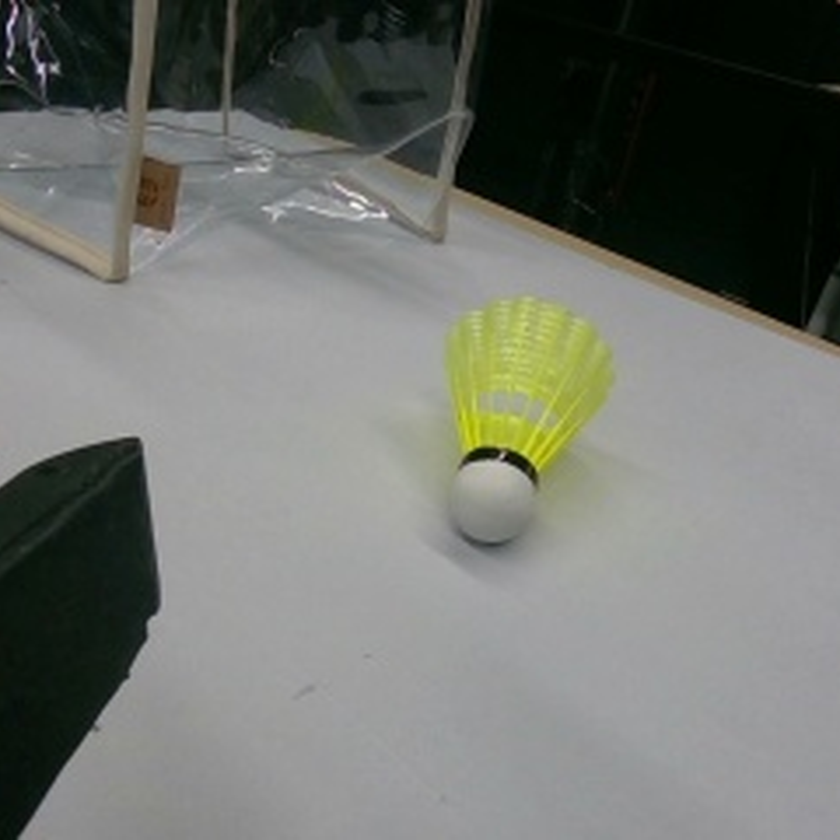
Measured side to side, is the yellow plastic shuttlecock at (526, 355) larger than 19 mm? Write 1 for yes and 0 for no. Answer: 1
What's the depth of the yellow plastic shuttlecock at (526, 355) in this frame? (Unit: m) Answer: 0.261 m or so.
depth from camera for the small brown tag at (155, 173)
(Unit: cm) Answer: Around 34.2 cm.
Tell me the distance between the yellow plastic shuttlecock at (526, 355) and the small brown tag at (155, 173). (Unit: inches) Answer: Estimated: 7.9 in.
